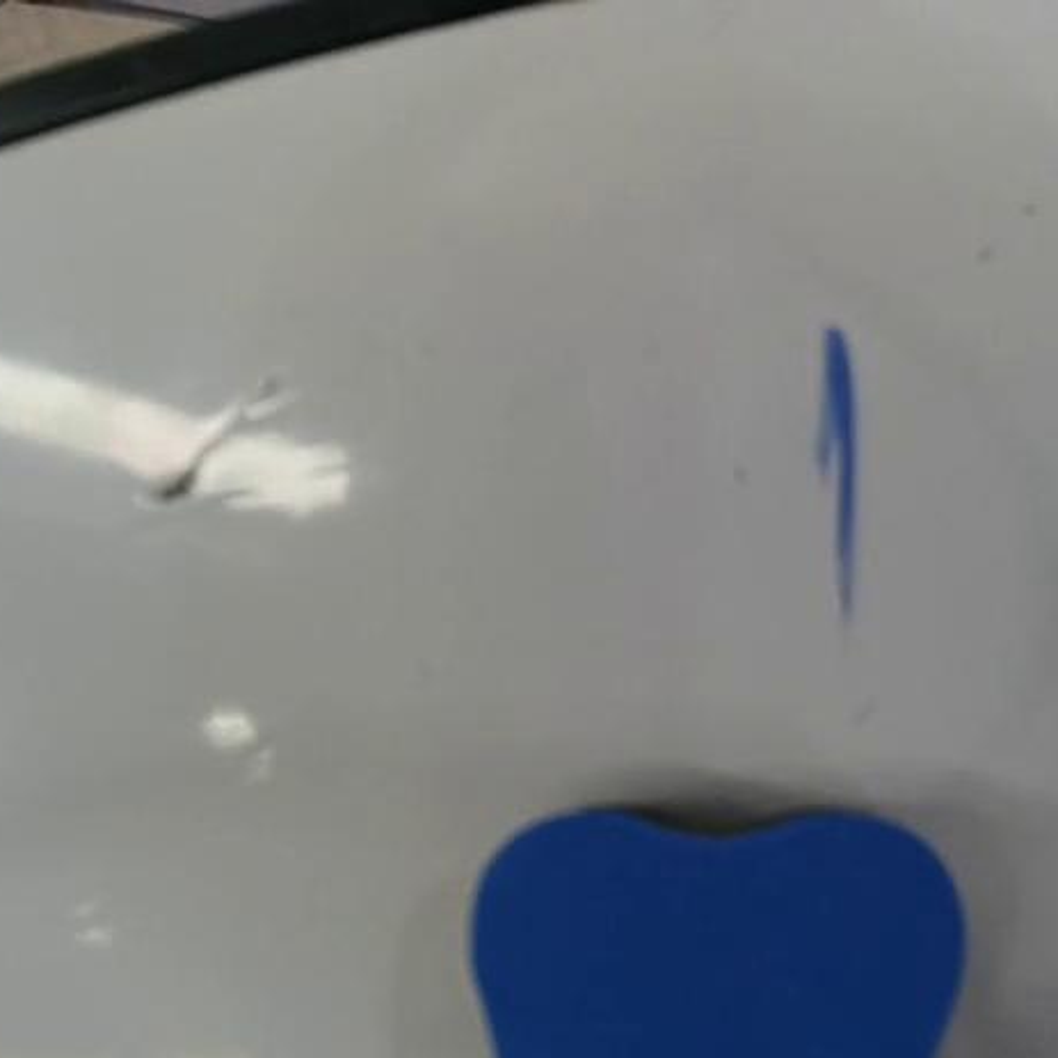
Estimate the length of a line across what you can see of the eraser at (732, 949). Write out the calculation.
Actual span: about 3.8 cm
Endpoints: (471, 949), (965, 949)
Apparent span = 965 - 471 = 494 px
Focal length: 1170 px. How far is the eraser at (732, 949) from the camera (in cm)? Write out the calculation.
Depth = focal length * actual span / apparent span = 1170 * 3.8 / 494 = 9.0 cm
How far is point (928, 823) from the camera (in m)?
0.109
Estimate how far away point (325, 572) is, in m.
0.099
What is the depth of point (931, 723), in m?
0.108
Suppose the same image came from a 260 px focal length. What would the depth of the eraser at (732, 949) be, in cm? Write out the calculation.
Depth = focal length * actual span / apparent span = 260 * 3.8 / 494 = 2.0 cm
